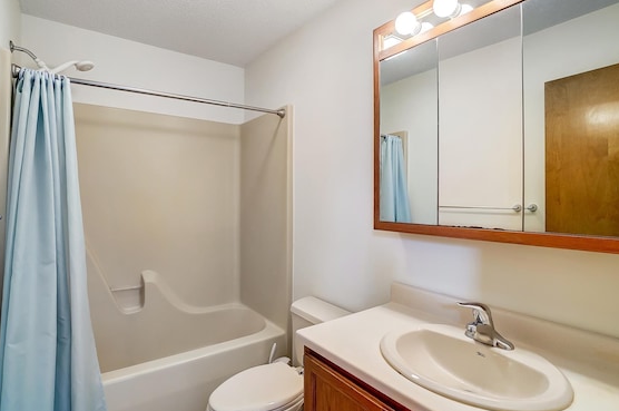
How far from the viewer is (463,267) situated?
1.24 meters

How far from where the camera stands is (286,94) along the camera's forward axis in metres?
2.20

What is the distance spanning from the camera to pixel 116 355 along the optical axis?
85.2 inches

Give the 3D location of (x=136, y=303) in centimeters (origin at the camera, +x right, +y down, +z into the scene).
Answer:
(-131, 74, 233)

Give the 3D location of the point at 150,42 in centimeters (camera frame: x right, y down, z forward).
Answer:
(-119, -122, 229)

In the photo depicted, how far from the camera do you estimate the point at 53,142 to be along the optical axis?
1490 millimetres

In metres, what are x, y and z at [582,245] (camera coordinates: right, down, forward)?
(0.77, 0.11, 0.89)

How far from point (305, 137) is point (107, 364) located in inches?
81.4

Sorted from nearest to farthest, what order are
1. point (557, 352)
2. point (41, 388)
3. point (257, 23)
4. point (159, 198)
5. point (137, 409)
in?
point (557, 352) → point (41, 388) → point (137, 409) → point (257, 23) → point (159, 198)

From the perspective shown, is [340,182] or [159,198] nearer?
[340,182]

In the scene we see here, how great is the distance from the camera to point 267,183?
7.79 feet

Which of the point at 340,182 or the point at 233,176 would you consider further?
the point at 233,176

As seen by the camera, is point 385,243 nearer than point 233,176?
Yes

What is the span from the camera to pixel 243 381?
1.57 metres

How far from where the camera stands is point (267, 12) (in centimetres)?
188

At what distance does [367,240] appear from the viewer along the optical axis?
1.61 metres

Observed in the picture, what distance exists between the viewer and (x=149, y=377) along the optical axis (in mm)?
1647

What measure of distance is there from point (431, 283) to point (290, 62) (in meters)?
1.70

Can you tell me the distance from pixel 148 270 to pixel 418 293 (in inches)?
78.1

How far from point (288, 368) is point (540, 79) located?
1.69m

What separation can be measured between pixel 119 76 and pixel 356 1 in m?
1.75

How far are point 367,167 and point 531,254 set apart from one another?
2.55 ft

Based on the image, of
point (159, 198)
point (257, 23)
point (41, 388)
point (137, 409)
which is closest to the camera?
point (41, 388)
